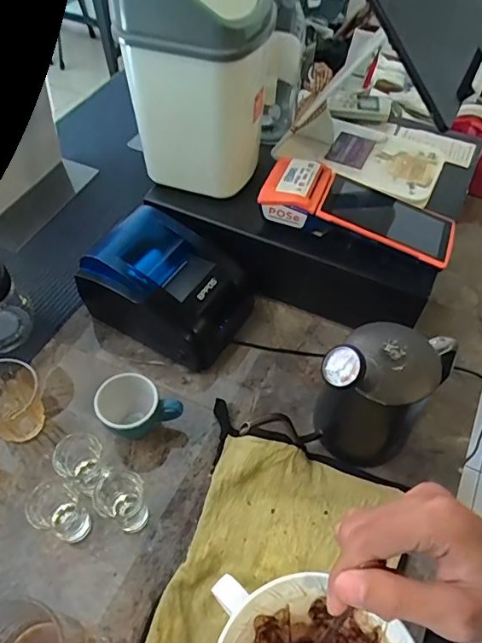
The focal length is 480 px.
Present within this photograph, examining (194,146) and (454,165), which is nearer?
(194,146)

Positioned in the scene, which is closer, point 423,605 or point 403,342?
point 423,605

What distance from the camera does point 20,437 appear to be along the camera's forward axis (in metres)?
0.490

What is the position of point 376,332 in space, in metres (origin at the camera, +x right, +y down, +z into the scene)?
(0.126, 0.011, 0.443)

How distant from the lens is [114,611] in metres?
0.406

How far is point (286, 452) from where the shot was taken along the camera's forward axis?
0.483 m

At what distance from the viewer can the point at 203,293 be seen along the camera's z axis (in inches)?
21.45

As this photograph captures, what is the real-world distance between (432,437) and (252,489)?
210mm

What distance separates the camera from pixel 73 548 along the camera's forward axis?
438 mm

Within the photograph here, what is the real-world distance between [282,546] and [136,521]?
144 mm

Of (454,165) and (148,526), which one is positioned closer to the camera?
(148,526)

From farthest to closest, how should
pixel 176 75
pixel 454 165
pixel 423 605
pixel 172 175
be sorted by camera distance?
pixel 454 165, pixel 172 175, pixel 176 75, pixel 423 605

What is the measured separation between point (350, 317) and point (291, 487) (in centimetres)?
23.7

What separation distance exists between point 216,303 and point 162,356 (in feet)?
0.312

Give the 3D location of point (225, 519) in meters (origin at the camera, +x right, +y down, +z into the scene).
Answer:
(-0.015, 0.194, 0.450)

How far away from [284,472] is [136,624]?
0.194m

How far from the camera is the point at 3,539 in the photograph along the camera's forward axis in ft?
1.458

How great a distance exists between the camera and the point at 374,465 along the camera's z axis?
1.628 feet

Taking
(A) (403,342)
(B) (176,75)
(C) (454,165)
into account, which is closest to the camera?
(A) (403,342)

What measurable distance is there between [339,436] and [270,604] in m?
0.262

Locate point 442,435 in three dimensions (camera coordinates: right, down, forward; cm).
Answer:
(22.5, 12.8, 52.4)

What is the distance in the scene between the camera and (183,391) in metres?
0.550

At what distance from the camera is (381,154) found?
63.8 cm
